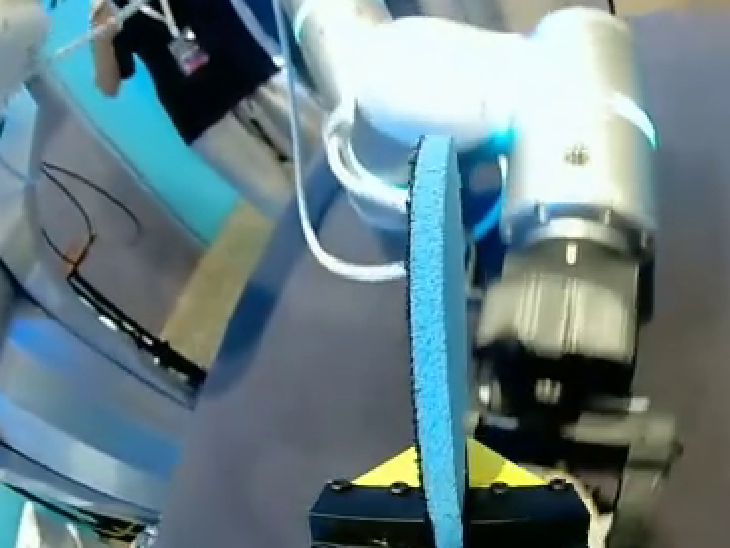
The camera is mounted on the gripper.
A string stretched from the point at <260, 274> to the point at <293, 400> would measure 19.5 cm.
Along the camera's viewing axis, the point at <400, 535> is 7.3 cm out.
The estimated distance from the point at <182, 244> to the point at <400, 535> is 253.1 cm.
